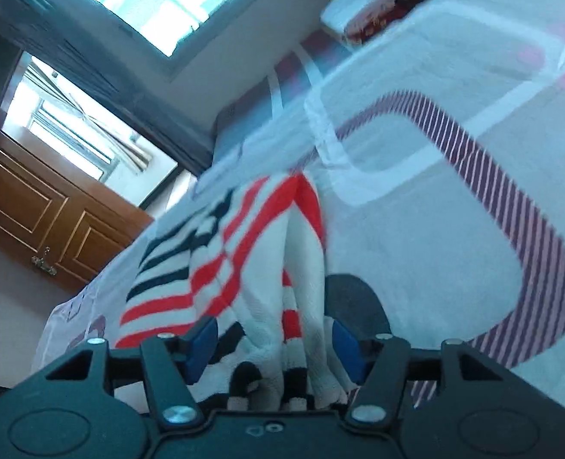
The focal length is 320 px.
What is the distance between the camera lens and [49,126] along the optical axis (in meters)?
2.877

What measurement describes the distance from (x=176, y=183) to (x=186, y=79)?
1708 millimetres

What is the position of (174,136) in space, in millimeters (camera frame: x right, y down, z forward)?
(-620, -541, 1725)

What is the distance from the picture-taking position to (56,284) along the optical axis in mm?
1664

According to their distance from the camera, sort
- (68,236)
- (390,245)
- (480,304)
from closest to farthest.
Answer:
1. (480,304)
2. (390,245)
3. (68,236)

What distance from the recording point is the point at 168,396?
0.200 feet

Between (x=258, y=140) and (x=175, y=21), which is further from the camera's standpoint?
(x=175, y=21)

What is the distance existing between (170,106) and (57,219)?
1075 millimetres

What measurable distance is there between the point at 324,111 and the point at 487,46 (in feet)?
0.634

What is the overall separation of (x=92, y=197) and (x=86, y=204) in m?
0.093

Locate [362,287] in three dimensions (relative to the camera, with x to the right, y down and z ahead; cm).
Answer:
(4.9, 3.5, 18.9)

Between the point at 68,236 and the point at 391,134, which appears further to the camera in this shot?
the point at 68,236

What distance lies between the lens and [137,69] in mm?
1548

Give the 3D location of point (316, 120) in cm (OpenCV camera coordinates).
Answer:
(3.8, -12.1, 34.1)

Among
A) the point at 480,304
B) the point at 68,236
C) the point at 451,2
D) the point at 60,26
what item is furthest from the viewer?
the point at 68,236

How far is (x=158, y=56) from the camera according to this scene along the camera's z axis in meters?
1.542

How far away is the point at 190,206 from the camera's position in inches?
17.73

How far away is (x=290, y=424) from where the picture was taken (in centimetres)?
5.5

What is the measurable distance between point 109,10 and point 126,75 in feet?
1.497

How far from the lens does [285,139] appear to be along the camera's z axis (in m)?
0.365

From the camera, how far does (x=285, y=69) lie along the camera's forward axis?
149.7cm

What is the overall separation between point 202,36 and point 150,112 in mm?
520

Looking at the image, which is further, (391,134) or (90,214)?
(90,214)
